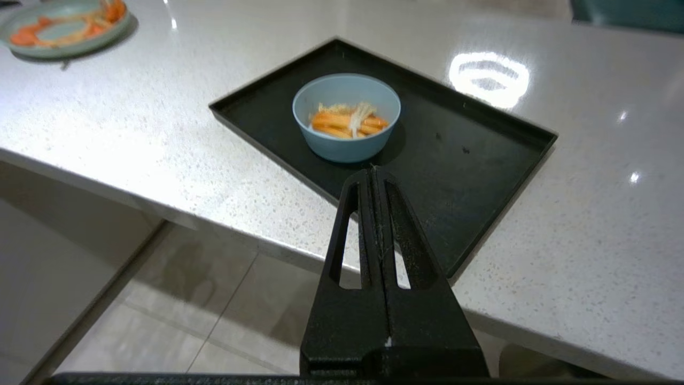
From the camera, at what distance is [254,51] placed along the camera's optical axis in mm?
497

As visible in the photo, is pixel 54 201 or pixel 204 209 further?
pixel 54 201

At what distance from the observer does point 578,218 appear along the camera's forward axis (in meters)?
0.338

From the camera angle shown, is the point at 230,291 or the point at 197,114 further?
the point at 230,291

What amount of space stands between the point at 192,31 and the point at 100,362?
987 millimetres

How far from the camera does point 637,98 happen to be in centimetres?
45.5

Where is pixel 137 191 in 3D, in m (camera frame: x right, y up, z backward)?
(-0.208, 0.003, -0.344)

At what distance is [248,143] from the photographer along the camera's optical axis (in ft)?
1.269

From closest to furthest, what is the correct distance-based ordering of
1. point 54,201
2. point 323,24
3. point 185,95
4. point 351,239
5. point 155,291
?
point 351,239
point 185,95
point 323,24
point 54,201
point 155,291

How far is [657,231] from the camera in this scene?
33.1 centimetres

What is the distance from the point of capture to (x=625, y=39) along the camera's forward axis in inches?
21.49

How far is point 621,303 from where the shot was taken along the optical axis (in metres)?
0.288

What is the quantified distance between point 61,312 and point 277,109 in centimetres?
106.3

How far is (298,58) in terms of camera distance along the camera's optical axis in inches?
19.48

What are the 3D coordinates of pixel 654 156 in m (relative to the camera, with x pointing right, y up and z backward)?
(0.357, 0.042, -0.392)

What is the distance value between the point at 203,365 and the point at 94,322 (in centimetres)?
38.3

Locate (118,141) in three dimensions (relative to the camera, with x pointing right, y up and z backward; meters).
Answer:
(-0.251, 0.058, -0.381)

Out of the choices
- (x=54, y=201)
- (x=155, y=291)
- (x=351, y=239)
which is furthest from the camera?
(x=155, y=291)

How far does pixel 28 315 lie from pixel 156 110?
0.923 meters

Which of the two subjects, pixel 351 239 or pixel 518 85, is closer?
pixel 351 239

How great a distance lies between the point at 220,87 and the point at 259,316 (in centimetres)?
84.9

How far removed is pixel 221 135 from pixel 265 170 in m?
0.077

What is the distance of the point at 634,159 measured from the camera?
388 millimetres
